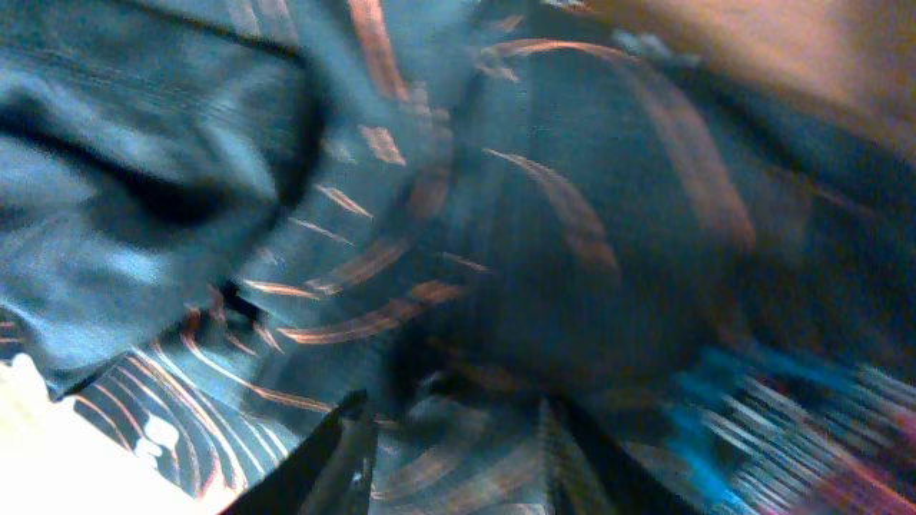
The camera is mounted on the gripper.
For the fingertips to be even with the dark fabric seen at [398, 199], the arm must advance 2.5 centimetres.
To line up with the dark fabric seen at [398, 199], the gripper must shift left.
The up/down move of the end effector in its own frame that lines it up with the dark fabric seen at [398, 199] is 4.0 centimetres up.
